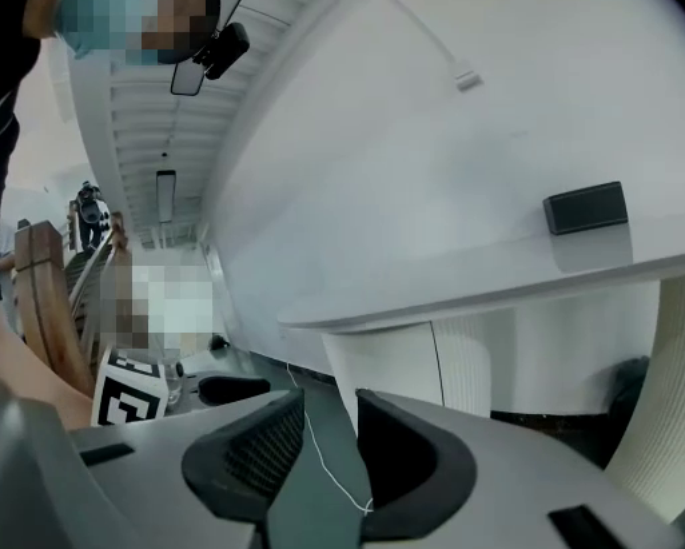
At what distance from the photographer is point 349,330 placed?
263mm

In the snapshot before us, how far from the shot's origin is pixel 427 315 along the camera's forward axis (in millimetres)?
218

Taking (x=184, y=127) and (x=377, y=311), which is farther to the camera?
(x=184, y=127)

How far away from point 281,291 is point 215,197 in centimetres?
185.0

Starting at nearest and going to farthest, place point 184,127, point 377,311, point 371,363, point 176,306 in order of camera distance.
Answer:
point 377,311 → point 371,363 → point 184,127 → point 176,306

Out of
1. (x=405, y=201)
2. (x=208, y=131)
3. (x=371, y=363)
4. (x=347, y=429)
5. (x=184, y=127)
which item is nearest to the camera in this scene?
(x=371, y=363)

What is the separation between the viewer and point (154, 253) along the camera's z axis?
317.7cm

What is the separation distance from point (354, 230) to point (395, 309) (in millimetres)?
805

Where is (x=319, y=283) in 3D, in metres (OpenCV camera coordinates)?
(-0.143, 0.059, 1.262)

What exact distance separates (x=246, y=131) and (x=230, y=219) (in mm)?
986

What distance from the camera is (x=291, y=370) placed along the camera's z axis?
6.132ft

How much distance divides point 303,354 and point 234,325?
6.718ft

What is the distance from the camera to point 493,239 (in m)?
0.605

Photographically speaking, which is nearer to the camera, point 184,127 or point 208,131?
point 184,127

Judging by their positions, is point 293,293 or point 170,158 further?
point 170,158

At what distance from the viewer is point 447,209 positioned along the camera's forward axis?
68.6cm

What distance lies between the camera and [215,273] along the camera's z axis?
312.3cm

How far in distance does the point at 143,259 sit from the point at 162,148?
8.880 feet

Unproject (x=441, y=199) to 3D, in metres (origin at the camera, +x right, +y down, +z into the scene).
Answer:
(0.364, -0.278, 0.694)

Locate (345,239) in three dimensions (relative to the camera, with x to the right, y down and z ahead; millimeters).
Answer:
(15, -181, 1043)

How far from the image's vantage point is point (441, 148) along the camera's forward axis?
646mm

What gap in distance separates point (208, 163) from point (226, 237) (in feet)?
3.470

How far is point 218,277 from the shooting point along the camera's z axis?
305.1 centimetres
